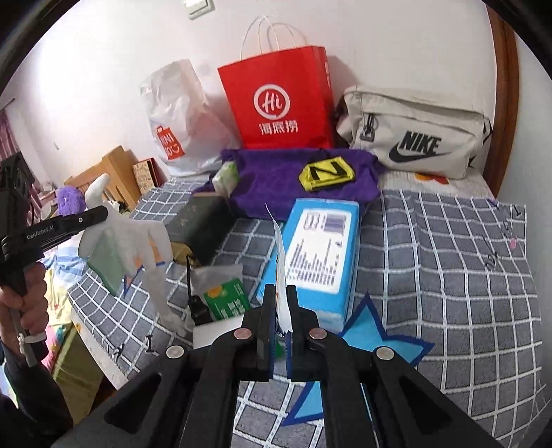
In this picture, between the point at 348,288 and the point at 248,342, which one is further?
the point at 348,288

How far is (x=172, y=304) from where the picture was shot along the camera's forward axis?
0.285 m

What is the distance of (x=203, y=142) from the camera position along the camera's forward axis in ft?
1.637

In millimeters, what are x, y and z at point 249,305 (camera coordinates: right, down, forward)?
(-34, 102, 257)

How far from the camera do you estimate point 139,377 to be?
0.043 metres

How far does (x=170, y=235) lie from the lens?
1.009ft

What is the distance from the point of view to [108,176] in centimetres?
21.3

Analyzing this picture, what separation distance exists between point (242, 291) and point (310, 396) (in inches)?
6.20

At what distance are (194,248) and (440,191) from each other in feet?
1.519

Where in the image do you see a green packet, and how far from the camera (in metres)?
[227,302], 0.260 metres

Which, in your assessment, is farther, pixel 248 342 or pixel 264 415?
pixel 264 415

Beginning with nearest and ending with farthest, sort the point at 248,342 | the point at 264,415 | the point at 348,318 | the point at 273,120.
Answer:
the point at 248,342 → the point at 264,415 → the point at 348,318 → the point at 273,120

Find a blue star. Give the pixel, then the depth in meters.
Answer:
(374, 334), 0.197 meters

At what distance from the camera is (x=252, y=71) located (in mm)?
391

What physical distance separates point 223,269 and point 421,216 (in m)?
0.334

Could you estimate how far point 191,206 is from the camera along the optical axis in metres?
0.354

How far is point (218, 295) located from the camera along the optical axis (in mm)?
269

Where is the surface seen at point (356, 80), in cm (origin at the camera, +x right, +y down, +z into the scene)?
(20.0, -36.5, 42.9)

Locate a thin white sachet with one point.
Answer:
(281,264)

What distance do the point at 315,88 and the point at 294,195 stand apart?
23.5 cm

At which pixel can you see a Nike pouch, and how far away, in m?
[416,134], 0.342 m
